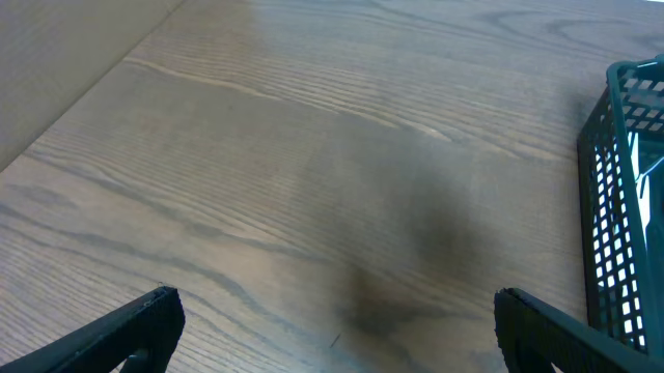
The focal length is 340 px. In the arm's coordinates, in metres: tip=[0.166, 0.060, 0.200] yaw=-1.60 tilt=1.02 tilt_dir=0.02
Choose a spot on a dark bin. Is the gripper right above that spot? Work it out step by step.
Dark bin: at (620, 136)
Where the gripper would land: (351, 367)
Error right in the image: about 0.229 m
Error up in the image: about 0.166 m
Image right, in the arm's axes = (cos(yaw), sin(yaw)) = (cos(-1.60), sin(-1.60)) = (-0.029, -1.000)
Image up, in the arm's axes = (-sin(yaw), cos(yaw)) = (1.000, -0.029)
Move = error right * image right + error up * image up = 0.229 * (-0.029, -1.000) + 0.166 * (1.000, -0.029) = (0.159, -0.234) m
Goal = tip + move = (0.166, 0.060) + (0.159, -0.234) = (0.325, -0.174) m
Distance to move = sqrt(0.159^2 + (-0.234)^2) = 0.283 m
Lined up (within 0.02 m)? 0.283 >= 0.02, so no
